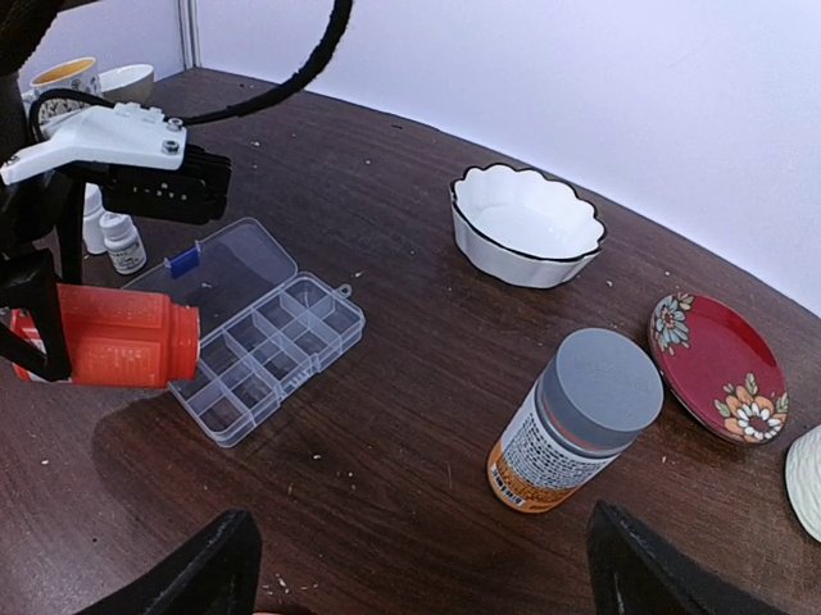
- If the orange bottle seen at (x=132, y=340) were moved to the opposite side of the gripper, would it then be to the left of the gripper from the camera's view?
- No.
- If I widen the canvas only on the side opposite where the orange bottle seen at (x=132, y=340) lies relative to the gripper, do I extend the right or left edge?
- Right.
